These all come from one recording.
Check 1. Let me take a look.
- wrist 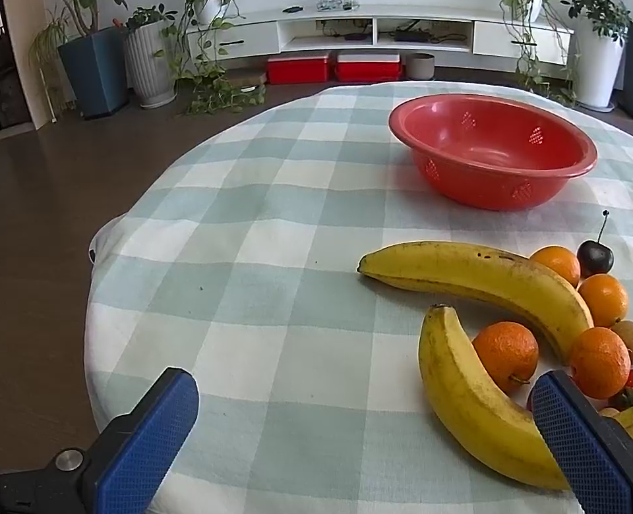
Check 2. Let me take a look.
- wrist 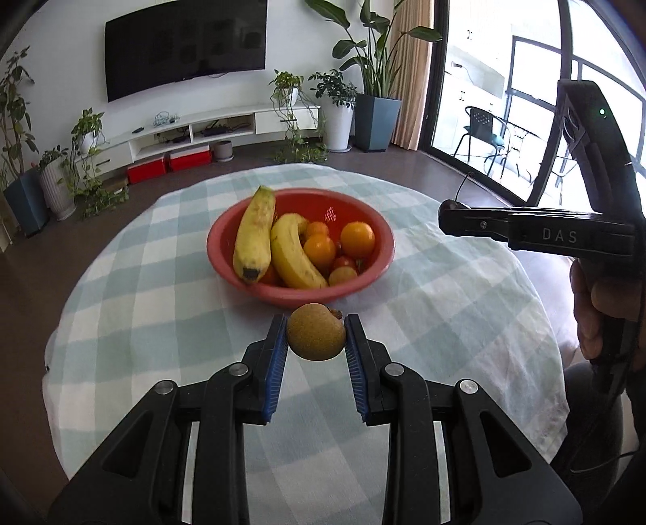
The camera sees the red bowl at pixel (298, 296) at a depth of 7.6 inches.
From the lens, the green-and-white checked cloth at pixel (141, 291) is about 10.0 inches away.
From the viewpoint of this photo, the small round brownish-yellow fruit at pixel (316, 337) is 4.2 inches away.
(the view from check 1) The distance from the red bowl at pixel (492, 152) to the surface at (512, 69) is 82.5 inches.
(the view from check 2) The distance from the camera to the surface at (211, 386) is 2.5 inches.
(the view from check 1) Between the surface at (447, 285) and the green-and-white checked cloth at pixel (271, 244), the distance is 5.7 inches.
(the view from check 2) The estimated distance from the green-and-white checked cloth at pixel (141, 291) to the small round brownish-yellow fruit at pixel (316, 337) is 10.3 inches.
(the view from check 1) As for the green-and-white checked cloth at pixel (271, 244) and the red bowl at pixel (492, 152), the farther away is the red bowl.
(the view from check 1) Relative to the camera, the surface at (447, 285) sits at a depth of 9.4 inches.
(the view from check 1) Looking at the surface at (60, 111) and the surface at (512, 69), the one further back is the surface at (60, 111).
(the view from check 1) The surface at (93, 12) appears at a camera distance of 73.8 inches.
